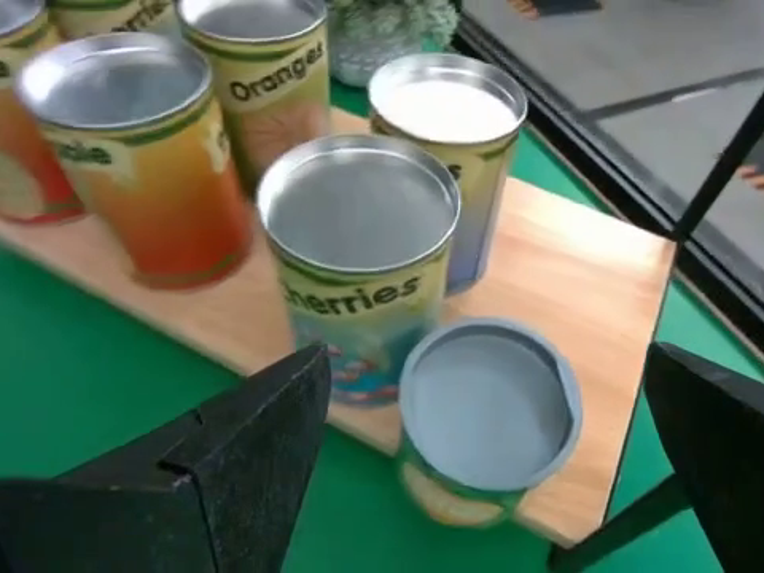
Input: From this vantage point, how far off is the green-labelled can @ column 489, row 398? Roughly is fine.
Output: 18 cm
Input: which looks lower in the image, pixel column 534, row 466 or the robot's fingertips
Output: Pixel column 534, row 466
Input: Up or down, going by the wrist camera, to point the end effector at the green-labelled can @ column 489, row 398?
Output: Down
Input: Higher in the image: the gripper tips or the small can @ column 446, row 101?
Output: The small can @ column 446, row 101
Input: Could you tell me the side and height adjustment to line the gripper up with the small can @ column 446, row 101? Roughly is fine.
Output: Left by 1 cm / up by 5 cm
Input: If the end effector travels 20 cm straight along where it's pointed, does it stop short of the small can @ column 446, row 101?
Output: No
